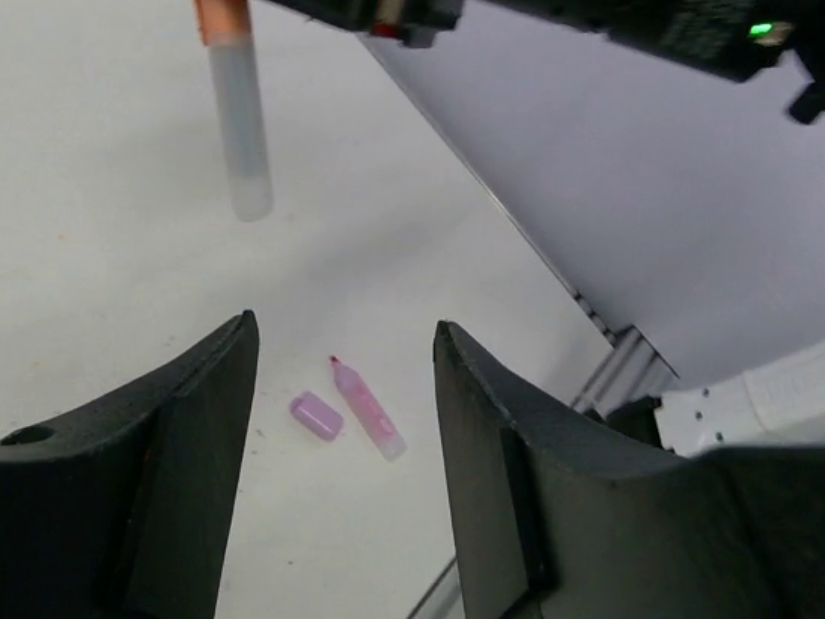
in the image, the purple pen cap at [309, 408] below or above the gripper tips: Below.
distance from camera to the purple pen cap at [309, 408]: 487 mm.
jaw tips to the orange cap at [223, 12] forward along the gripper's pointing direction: 131 mm.
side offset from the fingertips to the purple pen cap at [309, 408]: Left by 46 mm.
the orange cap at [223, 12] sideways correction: Left by 51 mm.
